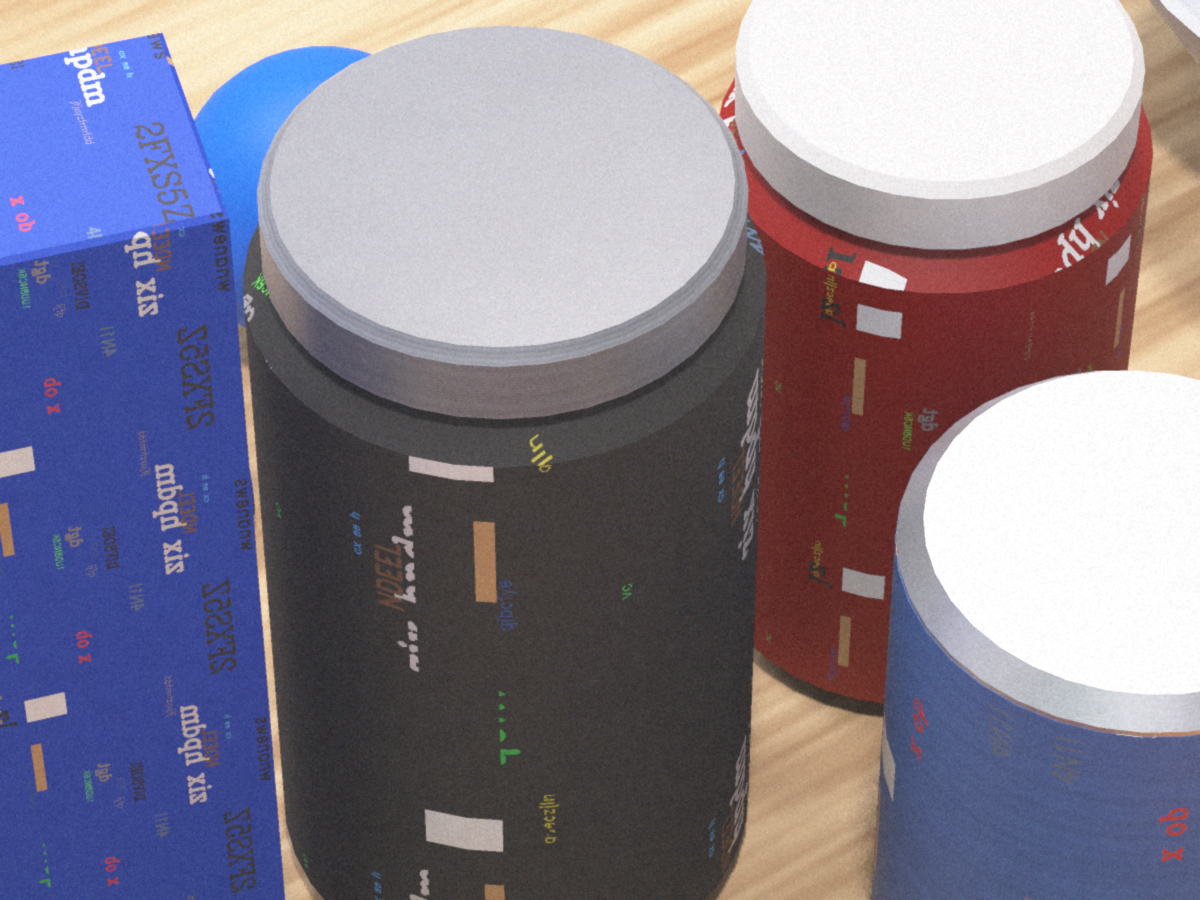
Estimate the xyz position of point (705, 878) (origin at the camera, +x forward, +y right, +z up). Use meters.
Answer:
(0.782, 0.018, -0.072)

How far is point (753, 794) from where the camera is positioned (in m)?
0.810

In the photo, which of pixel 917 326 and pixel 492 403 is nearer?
pixel 492 403

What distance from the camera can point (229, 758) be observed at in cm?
70.7

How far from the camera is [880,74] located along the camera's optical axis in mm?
747

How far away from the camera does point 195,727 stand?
699mm

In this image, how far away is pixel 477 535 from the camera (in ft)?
2.282

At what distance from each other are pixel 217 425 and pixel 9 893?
100mm

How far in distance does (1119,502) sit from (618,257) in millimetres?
87

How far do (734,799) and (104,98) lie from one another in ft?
0.648

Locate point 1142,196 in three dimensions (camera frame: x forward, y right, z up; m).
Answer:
(0.757, 0.088, 0.041)

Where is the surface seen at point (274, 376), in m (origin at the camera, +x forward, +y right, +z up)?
(0.698, -0.049, 0.011)

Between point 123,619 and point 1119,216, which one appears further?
point 1119,216

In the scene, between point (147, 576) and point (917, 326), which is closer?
point (147, 576)

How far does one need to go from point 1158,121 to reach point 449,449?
0.933 ft

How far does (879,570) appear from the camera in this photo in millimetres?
791

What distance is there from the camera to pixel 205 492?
2.176 ft

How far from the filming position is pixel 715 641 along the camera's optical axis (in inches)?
29.11

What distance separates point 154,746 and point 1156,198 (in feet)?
0.956

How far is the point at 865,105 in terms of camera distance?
742 mm

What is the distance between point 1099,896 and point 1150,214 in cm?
23.1
